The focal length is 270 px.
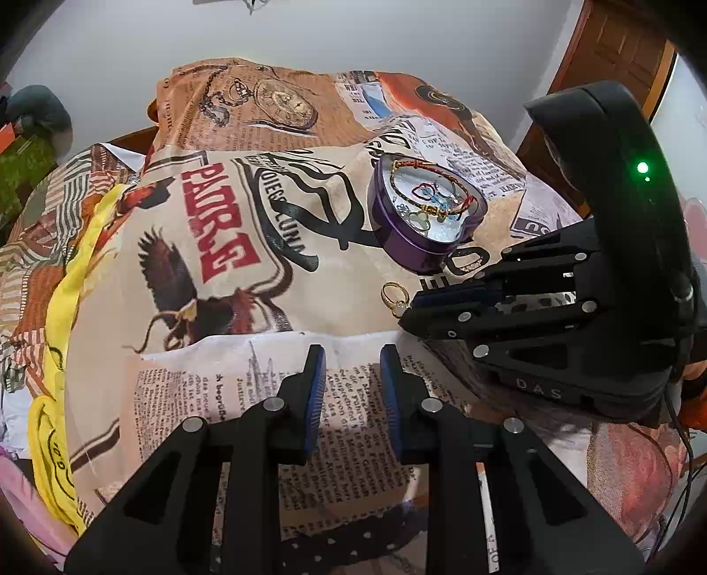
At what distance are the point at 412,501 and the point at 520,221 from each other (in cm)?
24.2

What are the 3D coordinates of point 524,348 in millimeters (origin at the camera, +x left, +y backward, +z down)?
(-66, -89, 25)

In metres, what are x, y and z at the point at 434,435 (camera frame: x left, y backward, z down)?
(-0.023, -0.067, 0.043)

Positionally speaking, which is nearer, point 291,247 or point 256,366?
point 256,366

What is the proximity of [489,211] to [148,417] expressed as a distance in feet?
1.053

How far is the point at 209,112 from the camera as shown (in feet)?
0.997

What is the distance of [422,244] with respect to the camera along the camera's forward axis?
0.580ft

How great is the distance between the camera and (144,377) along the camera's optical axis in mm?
116

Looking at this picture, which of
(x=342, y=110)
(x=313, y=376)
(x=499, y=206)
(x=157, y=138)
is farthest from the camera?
(x=342, y=110)

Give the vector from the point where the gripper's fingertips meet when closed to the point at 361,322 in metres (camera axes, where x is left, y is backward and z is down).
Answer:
(-0.004, -0.028, -0.013)

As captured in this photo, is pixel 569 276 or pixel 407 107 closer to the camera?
pixel 569 276

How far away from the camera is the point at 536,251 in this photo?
0.432 ft

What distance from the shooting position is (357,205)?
21.6 cm

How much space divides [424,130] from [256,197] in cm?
30.2

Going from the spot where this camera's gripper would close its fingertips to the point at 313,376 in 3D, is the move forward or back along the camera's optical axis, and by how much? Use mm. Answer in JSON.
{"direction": "back", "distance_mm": 32}

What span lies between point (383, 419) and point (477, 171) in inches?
11.75

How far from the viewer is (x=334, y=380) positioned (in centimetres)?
12.7

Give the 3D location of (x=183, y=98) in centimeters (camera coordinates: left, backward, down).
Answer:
(27.0, -28.8, -29.4)

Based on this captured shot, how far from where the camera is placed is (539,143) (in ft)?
5.010

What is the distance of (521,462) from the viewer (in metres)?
0.048

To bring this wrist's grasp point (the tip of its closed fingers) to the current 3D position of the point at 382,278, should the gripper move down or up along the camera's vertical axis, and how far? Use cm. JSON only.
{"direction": "up", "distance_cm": 3.9}

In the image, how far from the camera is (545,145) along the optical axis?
148.0 centimetres

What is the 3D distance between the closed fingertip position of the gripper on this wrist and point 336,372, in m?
0.012

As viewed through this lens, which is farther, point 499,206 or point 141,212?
point 499,206

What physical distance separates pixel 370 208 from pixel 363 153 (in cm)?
8.3

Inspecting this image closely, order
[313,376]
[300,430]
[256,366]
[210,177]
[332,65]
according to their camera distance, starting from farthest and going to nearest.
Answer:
1. [332,65]
2. [210,177]
3. [256,366]
4. [313,376]
5. [300,430]

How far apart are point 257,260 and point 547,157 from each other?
224.7 centimetres
